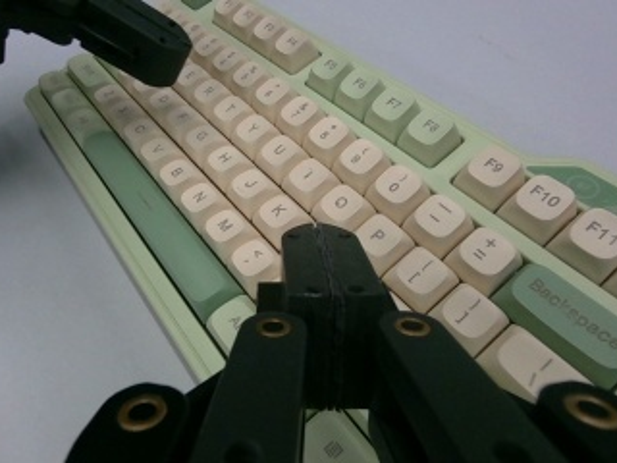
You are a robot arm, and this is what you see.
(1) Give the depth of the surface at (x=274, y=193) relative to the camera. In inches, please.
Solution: About 6.5 in.
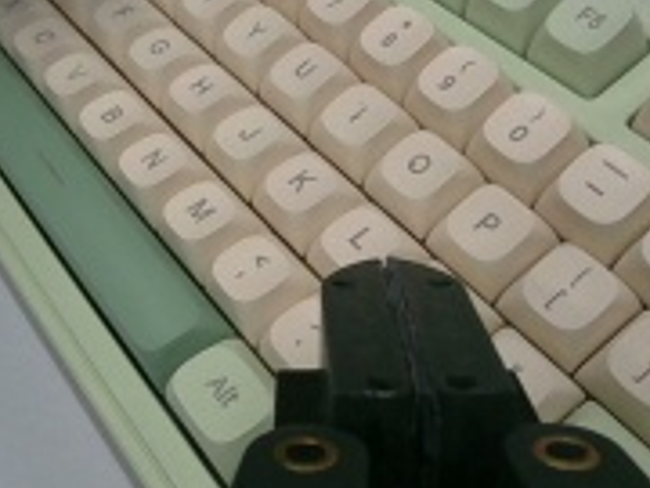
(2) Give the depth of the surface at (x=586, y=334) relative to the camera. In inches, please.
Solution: About 5.1 in.
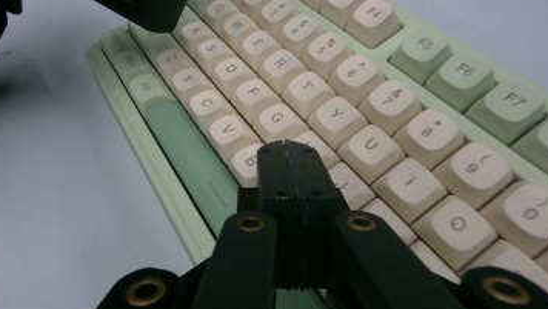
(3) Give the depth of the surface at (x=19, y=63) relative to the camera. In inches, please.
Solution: About 9.0 in.
